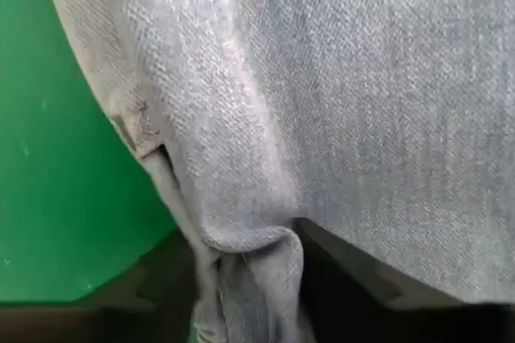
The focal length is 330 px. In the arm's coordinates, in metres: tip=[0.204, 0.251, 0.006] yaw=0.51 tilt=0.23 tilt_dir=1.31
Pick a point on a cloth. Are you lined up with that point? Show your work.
Cloth: pixel (342, 111)
Where the gripper would land: (248, 237)
Error right in the picture ≈ 0.024 m
Error up in the picture ≈ 0.041 m
Picture right, in the arm's axes = (cos(yaw), sin(yaw)) = (cos(0.51), sin(0.51)) = (0.873, 0.488)
Picture up, in the arm's axes = (-sin(yaw), cos(yaw)) = (-0.488, 0.873)
Move = error right × picture right + error up × picture up = 0.024 × (0.873, 0.488) + 0.041 × (-0.488, 0.873) = (0.001, 0.048) m
New position = tip + move = (0.204, 0.251) + (0.001, 0.048) = (0.205, 0.299) m
Length of the move = √(0.001² + 0.048²) = 0.048 m
Lined up (within 0.02 m)? 0.048 ≥ 0.02, so no
